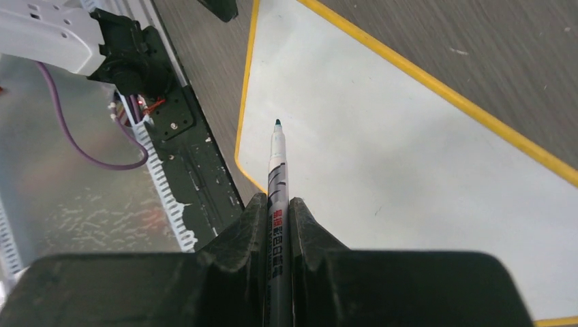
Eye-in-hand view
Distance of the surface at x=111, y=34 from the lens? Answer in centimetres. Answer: 37.0 centimetres.
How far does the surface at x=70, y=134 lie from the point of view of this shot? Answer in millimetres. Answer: 553 millimetres.
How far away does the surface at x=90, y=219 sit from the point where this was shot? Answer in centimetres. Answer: 53.4 centimetres.
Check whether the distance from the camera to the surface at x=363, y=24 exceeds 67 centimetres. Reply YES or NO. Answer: NO.
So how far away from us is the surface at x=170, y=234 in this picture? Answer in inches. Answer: 19.4 inches.
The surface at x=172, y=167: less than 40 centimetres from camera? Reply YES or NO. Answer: NO.
